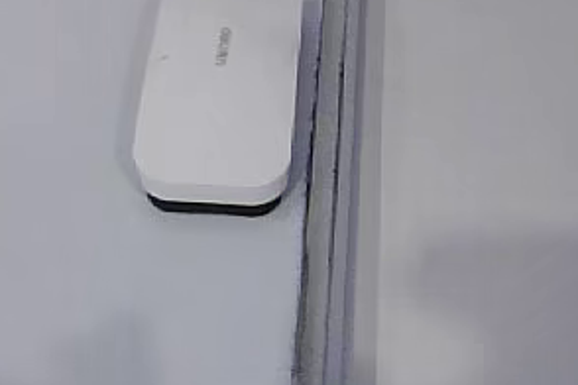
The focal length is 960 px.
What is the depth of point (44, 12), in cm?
46.1
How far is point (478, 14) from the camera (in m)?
0.472
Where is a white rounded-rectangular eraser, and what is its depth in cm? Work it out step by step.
Pixel: (213, 140)
Endpoints: (144, 83), (295, 95)
Size in pixels = √((295 - 144)² + (95 - 83)²) = 151 px
Real size ≈ 6.1 cm
Distance from the camera = focal length × real size / size in pixels = 960 × 6.1 / 151 = 38.8 cm
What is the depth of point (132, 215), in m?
0.389
